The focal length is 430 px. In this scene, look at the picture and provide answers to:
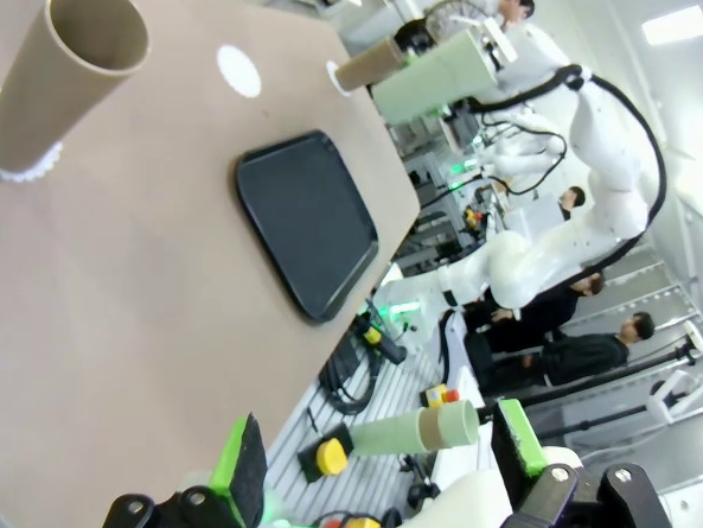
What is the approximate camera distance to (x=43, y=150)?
0.270 m

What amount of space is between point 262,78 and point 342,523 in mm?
773

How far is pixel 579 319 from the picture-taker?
13.833 ft

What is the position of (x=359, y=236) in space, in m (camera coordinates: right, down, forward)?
(0.015, -0.051, 0.806)

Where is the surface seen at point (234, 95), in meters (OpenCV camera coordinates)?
(-0.175, -0.250, 0.596)

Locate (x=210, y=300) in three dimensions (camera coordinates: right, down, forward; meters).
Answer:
(-0.152, 0.040, 0.448)

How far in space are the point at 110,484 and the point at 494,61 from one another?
725mm

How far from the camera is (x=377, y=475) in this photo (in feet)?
2.816

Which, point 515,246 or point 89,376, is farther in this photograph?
point 515,246

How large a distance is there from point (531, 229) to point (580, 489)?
2.612m

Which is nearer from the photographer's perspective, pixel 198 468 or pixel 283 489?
pixel 198 468

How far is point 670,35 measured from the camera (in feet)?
8.397

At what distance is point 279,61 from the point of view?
751 millimetres

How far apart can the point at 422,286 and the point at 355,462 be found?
488 mm

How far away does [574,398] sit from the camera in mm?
3402

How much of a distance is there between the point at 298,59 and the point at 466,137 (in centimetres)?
179.3

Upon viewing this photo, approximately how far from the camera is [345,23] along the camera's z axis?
3.508m

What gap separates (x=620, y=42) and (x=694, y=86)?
1224 millimetres

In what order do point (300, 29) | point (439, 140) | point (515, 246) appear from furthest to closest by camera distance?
point (439, 140) → point (515, 246) → point (300, 29)

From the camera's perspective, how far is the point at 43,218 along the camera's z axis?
30.0cm

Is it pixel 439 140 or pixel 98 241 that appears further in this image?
pixel 439 140

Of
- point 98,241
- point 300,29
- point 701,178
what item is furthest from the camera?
point 701,178

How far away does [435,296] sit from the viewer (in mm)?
1094
